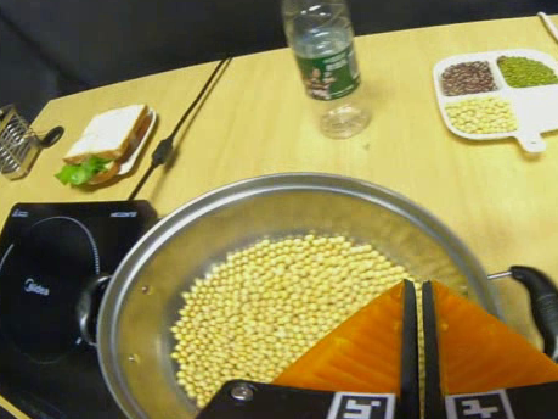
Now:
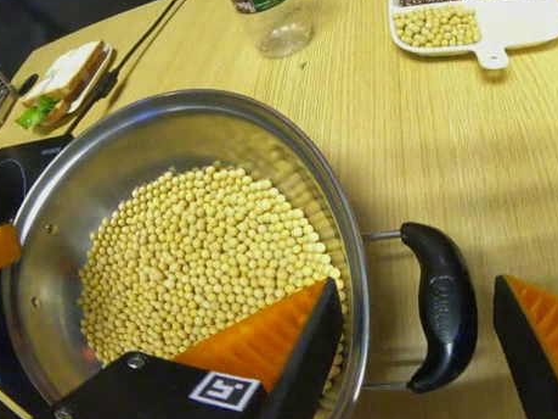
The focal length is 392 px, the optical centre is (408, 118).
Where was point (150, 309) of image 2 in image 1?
[260, 357]
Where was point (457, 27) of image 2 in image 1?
[500, 116]
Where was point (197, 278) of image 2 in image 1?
[309, 327]
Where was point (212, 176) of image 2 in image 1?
[311, 242]
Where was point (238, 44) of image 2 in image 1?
[297, 122]
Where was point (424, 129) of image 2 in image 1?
[483, 201]
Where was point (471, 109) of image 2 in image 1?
[516, 183]
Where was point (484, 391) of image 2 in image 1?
out of view
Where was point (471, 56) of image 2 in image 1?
[512, 140]
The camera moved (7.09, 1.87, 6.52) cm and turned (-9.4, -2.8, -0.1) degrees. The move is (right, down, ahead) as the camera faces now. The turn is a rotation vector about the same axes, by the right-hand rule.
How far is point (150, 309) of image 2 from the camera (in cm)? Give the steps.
Same point in image 1: (260, 357)
Lens distortion: too large to triangulate
Estimated depth ≈ 17.9 cm
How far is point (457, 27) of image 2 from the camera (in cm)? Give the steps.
Same point in image 1: (500, 116)
Lens distortion: too large to triangulate
Estimated depth ≈ 31.7 cm
